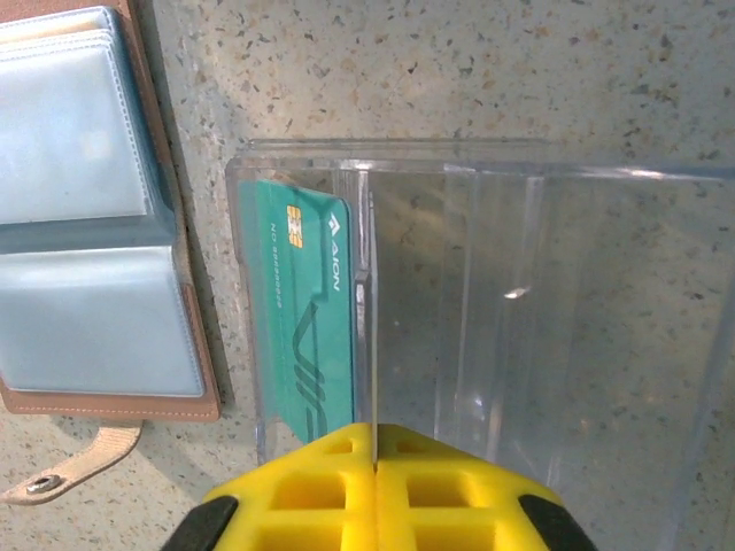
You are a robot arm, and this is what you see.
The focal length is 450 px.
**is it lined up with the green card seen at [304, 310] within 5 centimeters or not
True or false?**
True.

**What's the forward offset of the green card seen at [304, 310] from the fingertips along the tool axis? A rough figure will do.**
Around 4 centimeters forward.

